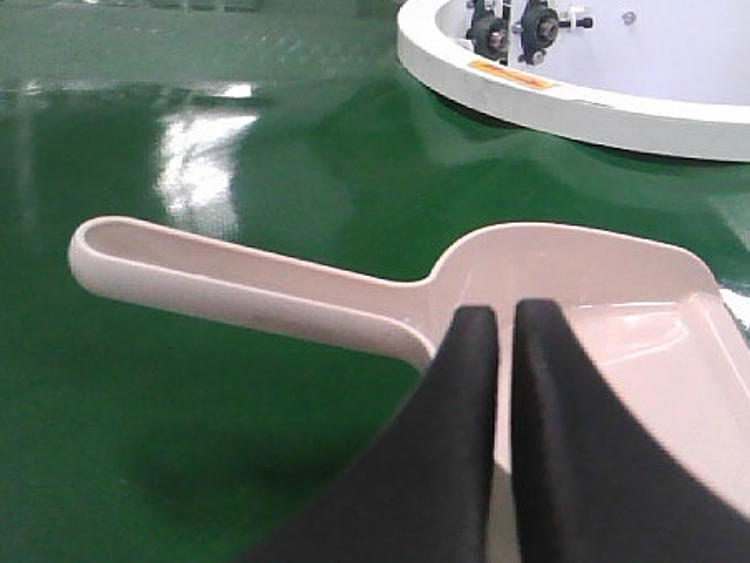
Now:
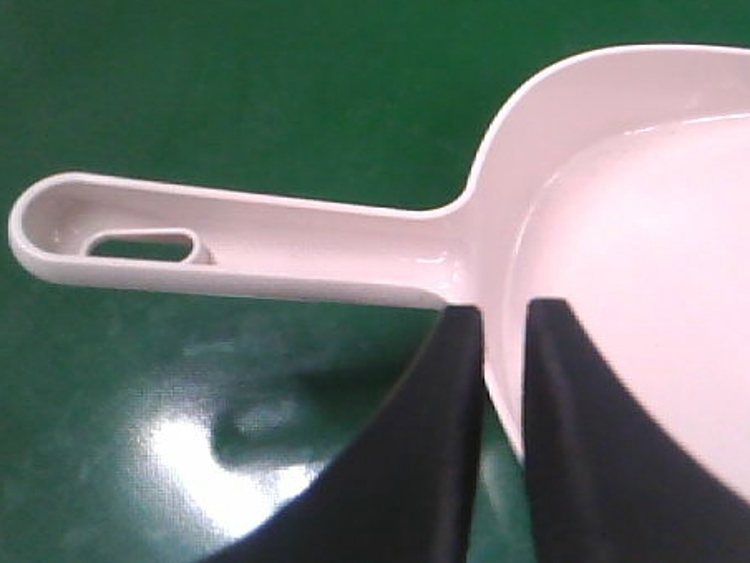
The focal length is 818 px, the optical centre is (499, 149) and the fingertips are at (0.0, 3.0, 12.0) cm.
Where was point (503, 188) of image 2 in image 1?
[460, 291]
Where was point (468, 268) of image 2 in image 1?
[430, 333]
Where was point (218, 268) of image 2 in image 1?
[231, 285]
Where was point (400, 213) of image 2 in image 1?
[375, 280]
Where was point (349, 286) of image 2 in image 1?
[329, 314]
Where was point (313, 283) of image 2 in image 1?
[302, 309]
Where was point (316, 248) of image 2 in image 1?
[305, 296]
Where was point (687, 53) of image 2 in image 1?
[606, 237]
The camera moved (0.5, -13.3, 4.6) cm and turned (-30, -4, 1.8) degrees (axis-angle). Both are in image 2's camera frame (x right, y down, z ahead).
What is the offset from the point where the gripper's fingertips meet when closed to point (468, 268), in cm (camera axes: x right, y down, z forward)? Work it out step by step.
Same point in image 1: (430, 333)
Lens distortion: small
Corrected for the turn = (430, 333) rotated by (30, 4, -1.8) degrees = (487, -105)
Shift in y = -105 - 268 = -373 px
Pixels from centre = -105 - 149 = -254 px
Depth = (focal length * move down - pixels from centre * move ahead) / shift = (818 * (-13.3) - (-254) * 4.6) / (-373) = (-10879.4 - (-1168.4)) / (-373) = -9711 / (-373) = 26.0 cm
Right of the camera = (x - centre x) * depth / focal length = (468 - 499) * 26.0 / 818 = -1.0 cm
Down from the camera = (y - centre y) * depth / focal length = (268 - 149) * 26.0 / 818 = 3.8 cm
From the fingertips = (right, down, depth) - fingertips = (-1.0, 3.8, 26.0) - (0.0, 3.0, 12.0) = (-1.0, 0.8, 14.0) cm
Would the fingertips close on that exact spot? no
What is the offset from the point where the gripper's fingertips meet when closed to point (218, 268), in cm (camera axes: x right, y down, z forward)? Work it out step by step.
Same point in image 1: (231, 285)
Lens distortion: small
Corrected for the turn = (231, 285) rotated by (30, 4, -1.8) degrees = (280, -148)
Shift in y = -148 - 268 = -416 px
Pixels from centre = -148 - 149 = -297 px
Depth = (focal length * move down - pixels from centre * move ahead) / shift = (818 * (-13.3) - (-297) * 4.6) / (-416) = (-10879.4 - (-1366.2)) / (-416) = -9513.2 / (-416) = 22.9 cm
Right of the camera = (x - centre x) * depth / focal length = (218 - 499) * 22.9 / 818 = -7.9 cm
Down from the camera = (y - centre y) * depth / focal length = (268 - 149) * 22.9 / 818 = 3.3 cm
From the fingertips = (right, down, depth) - fingertips = (-7.9, 3.3, 22.9) - (0.0, 3.0, 12.0) = (-7.9, 0.3, 10.9) cm
Would the fingertips close on that exact spot? no
